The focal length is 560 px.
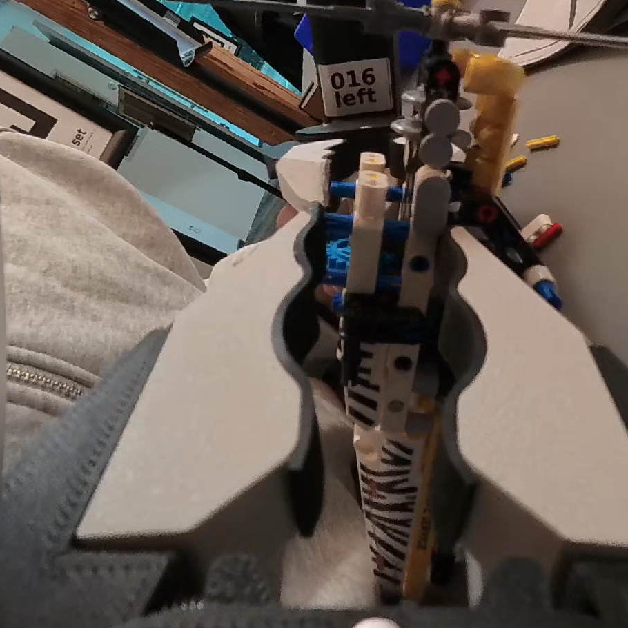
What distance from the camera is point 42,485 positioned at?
0.075 meters

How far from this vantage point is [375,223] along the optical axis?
13.0 centimetres

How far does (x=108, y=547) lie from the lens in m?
0.068

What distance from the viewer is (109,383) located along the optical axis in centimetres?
8.8

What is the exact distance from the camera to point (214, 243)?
4878 millimetres

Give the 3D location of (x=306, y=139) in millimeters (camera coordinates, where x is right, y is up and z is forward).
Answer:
(-1, 87, 269)

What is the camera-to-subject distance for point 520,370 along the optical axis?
0.274ft

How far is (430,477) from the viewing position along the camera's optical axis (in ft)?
0.544

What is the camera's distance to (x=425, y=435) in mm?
156

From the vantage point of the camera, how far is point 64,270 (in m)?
0.292
